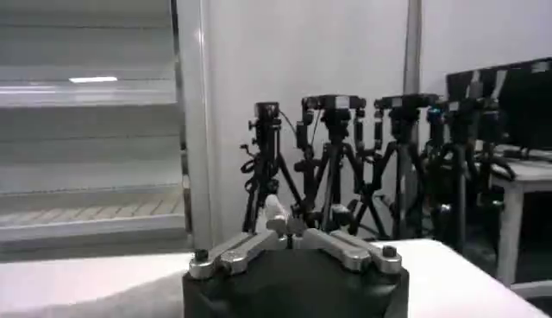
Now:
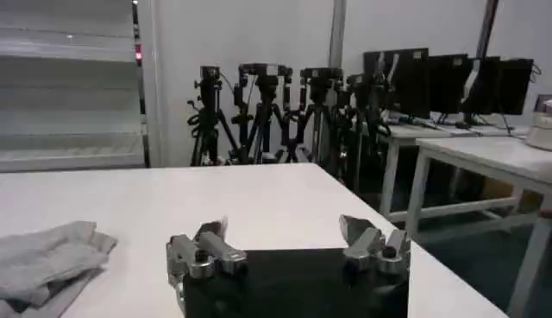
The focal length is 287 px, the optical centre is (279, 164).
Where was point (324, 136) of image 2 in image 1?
[410, 181]
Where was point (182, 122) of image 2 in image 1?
[235, 167]
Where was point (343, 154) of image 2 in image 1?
[445, 206]
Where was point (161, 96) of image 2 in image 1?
[212, 139]
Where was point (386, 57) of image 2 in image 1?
[483, 76]
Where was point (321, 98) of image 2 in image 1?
[405, 133]
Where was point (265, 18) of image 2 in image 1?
[326, 46]
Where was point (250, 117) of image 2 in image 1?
[317, 161]
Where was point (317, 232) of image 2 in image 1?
out of view
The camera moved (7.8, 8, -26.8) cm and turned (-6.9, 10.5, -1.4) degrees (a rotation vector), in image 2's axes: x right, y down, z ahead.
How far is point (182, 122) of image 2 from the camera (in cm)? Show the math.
Same point in image 1: (235, 167)
Lens distortion: small
Corrected for the turn = (235, 167) rotated by (6.9, -10.5, 1.4) degrees = (179, 130)
Parallax in y = 130 - 122 = 8 px, too small to triangulate
Estimated depth ≈ 161.9 cm
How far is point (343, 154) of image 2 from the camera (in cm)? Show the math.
Same point in image 1: (445, 206)
Lens distortion: small
Corrected for the turn = (445, 206) rotated by (6.9, -10.5, 1.4) degrees = (379, 172)
Parallax in x = 379 - 343 = 36 px
Pixels from centre = 379 - 279 = 100 px
Depth = (focal length × move right - pixels from centre × move ahead) / parallax = (287 × 7.8 - 100 × (-26.8)) / 36 = (2238.6 - (-2680)) / 36 = 4918.6 / 36 = 136.6 cm
